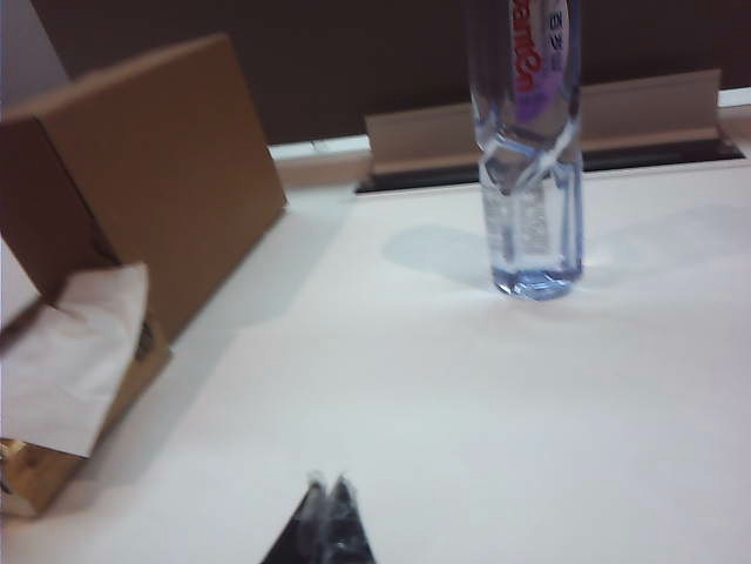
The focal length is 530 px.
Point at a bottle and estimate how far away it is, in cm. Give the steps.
Location: (530, 176)
Opposite edges: (481, 150), (580, 149)
Size in the image = √((580 − 481)² + (150 − 149)²) = 99 px
Physical size ≈ 5.7 cm
Depth = focal length × physical size / size in the image = 530 × 5.7 / 99 = 30.5 cm
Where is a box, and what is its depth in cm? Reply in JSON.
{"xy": [142, 165], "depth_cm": 37.6}
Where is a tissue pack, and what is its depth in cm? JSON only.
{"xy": [59, 354], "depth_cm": 30.4}
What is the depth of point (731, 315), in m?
0.311
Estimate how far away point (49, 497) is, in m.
0.292
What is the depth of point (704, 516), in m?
0.218
